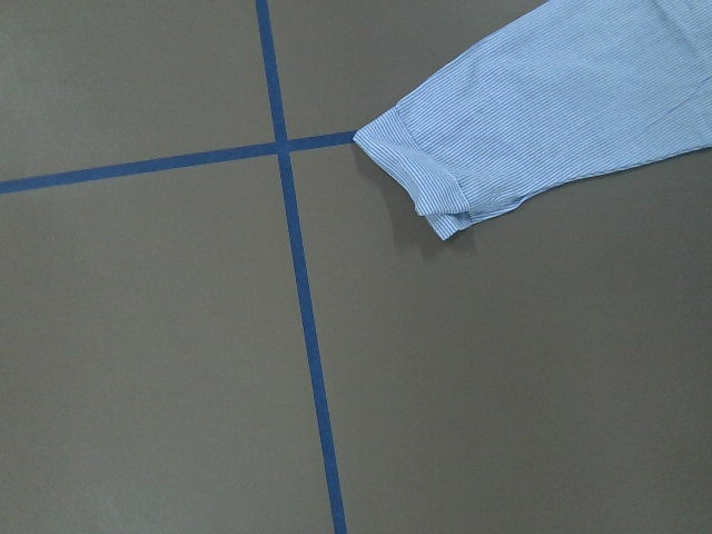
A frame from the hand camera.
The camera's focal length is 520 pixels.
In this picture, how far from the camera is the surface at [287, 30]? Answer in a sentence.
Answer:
The distance from the camera to the surface at [287, 30] comes out to 42.5cm.
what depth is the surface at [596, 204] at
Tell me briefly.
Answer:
The surface at [596, 204] sits 42.7cm from the camera.
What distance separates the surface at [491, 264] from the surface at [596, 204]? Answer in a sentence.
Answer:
The segment joining the surface at [491, 264] and the surface at [596, 204] has a length of 10.1cm.
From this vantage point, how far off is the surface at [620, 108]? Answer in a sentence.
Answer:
The distance from the camera to the surface at [620, 108] comes out to 43.0cm.
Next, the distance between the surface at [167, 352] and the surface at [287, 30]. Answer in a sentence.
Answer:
The segment joining the surface at [167, 352] and the surface at [287, 30] has a length of 27.9cm.
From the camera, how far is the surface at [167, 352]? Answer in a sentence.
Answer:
The photo places the surface at [167, 352] at a depth of 41.3cm.
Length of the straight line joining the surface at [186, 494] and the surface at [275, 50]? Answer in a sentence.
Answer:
Between the surface at [186, 494] and the surface at [275, 50], the distance is 36.5cm.
